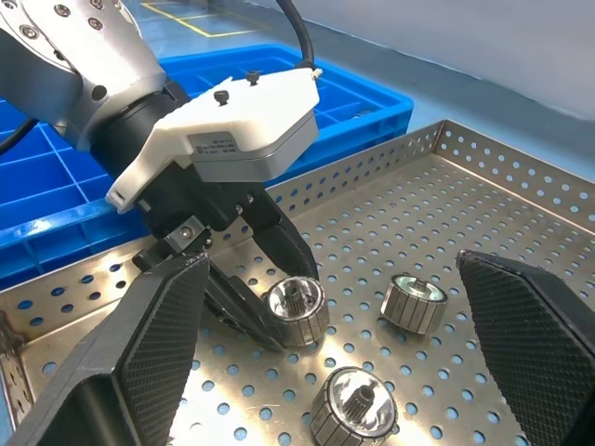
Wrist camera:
Depth of the spot at x=303, y=297 from the viewer? Use mm. Digits only.

218

Depth of the spot at x=518, y=252 from the viewer? Use mm. Digits only.

300

Depth of the spot at x=456, y=321 from the viewer? Use mm. Digits only.

241

